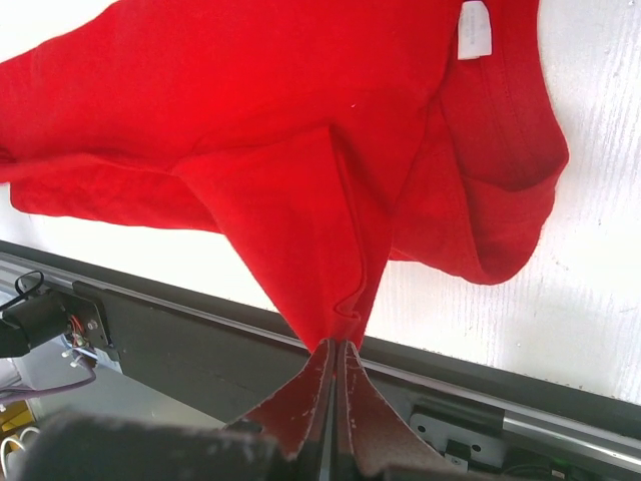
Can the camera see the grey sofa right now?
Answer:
No.
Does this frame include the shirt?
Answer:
Yes.
